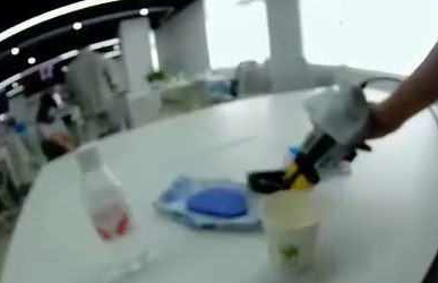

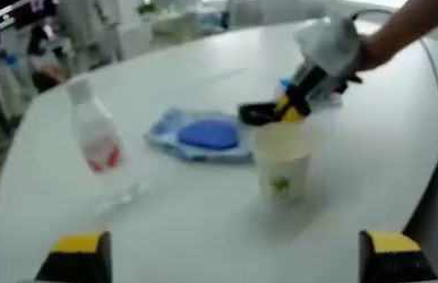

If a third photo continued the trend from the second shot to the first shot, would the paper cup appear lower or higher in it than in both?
lower
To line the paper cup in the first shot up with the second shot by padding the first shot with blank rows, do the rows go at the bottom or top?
bottom
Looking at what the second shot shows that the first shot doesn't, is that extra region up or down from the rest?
down
